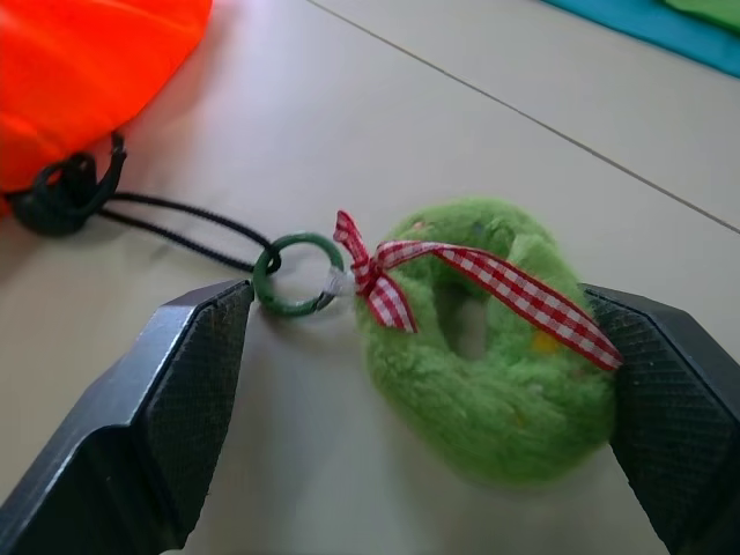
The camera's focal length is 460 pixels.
Is the fuzzy green toggle near (x=497, y=360) nearer than 5 inches to the camera or not? Write 1 for yes and 0 for no.

1

Estimate the real-world distance between the fuzzy green toggle near (x=497, y=360) and the spot at (x=156, y=259). (Unit: inches) Just the number.

3.4

Q: distance between the spot at (x=281, y=482) and the spot at (x=524, y=338)? (Unit: inches) Just the number.

2.1

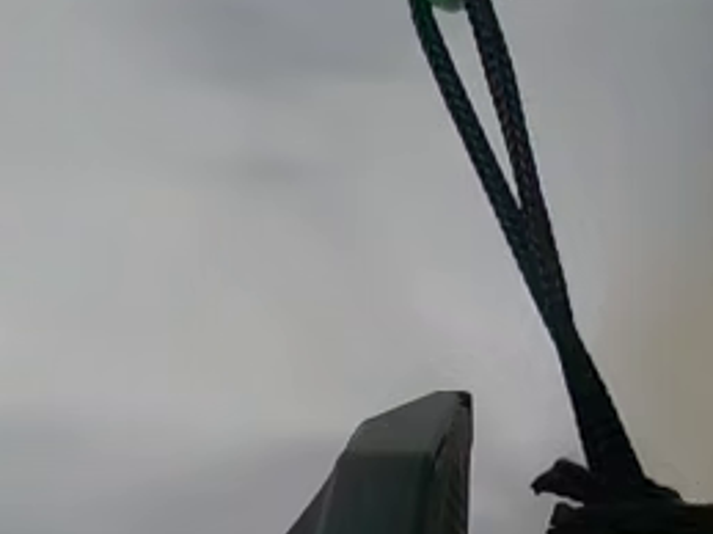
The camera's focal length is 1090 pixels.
Is the spot at (x=17, y=529) nearer than 9 inches to the camera or not? Write 1 for yes and 0 for no.

1

Estimate the real-world distance between the spot at (x=395, y=271) and the spot at (x=17, y=529). (Unit: inches) Just the number.

2.1

Q: distance between the spot at (x=238, y=218) and the spot at (x=147, y=461)? (Unit: inches) Just the number.

1.5

